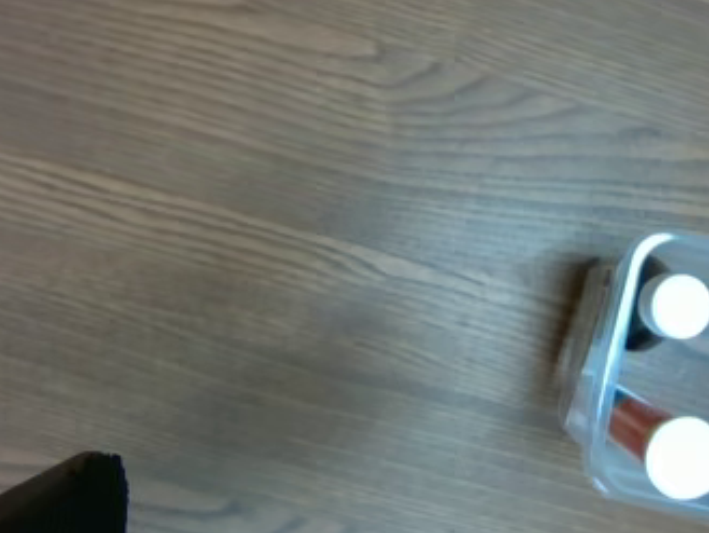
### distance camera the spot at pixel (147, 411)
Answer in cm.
Somewhere near 42.1 centimeters.

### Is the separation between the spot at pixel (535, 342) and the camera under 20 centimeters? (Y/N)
N

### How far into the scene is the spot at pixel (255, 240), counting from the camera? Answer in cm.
The spot at pixel (255, 240) sits about 42.2 centimeters away.

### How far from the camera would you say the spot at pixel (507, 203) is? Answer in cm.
Roughly 42.0 centimeters from the viewpoint.

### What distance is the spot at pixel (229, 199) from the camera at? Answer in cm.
It's about 42.3 centimeters away.

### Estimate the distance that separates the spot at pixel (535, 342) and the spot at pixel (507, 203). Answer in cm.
I get 8.6 centimeters.

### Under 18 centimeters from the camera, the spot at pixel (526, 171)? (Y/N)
N

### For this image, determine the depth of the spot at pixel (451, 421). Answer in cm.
41.7 centimeters or so.

